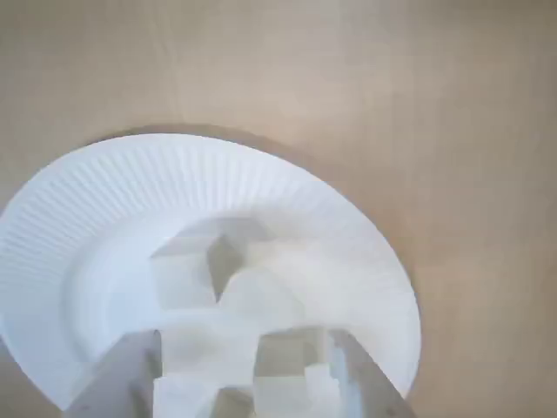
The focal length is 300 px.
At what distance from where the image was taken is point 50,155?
136 mm

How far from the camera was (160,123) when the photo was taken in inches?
5.02
